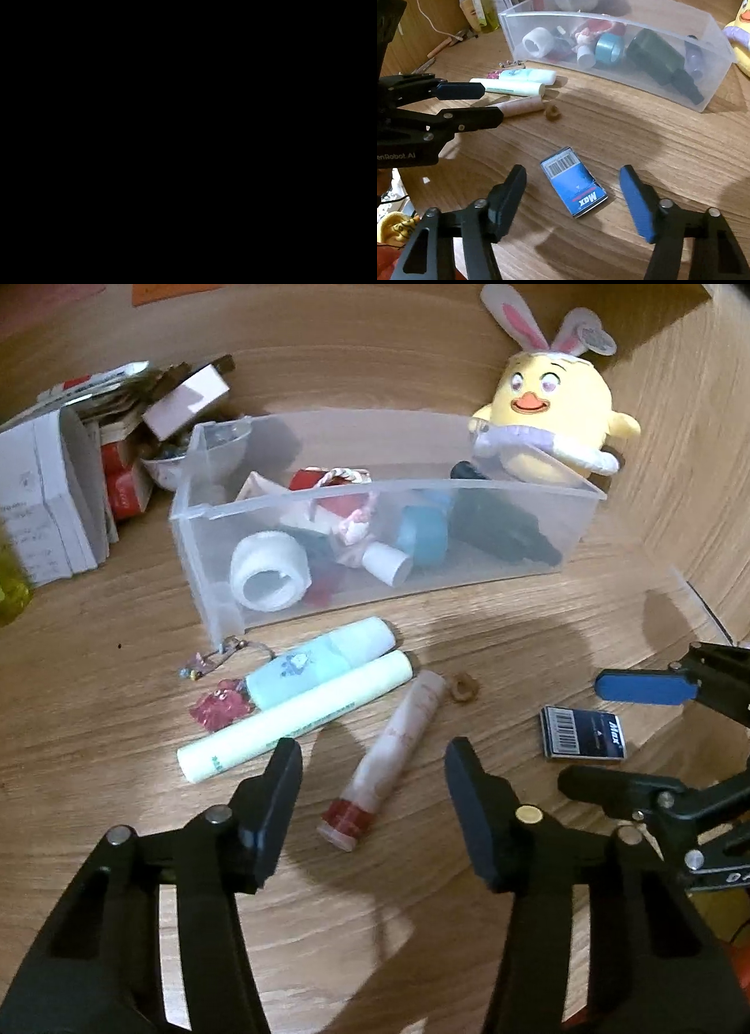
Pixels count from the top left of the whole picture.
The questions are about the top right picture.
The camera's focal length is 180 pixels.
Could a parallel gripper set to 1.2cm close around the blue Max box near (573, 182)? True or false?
false
